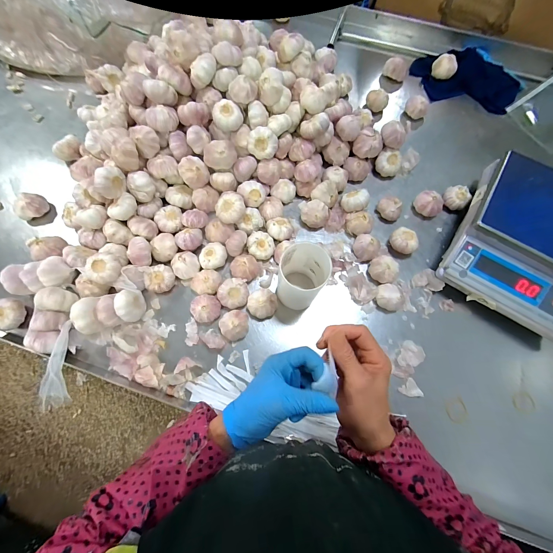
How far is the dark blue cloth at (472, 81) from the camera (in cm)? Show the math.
Opposite edges: (409, 66), (521, 88)
Physical size ≈ 31.8 cm
Size in pixels = √((521 - 409)² + (88 - 66)²) = 114 px
Focal length ≈ 260 px
Distance = focal length × physical size / size in pixels = 260 × 31.8 / 114 = 72.5 cm
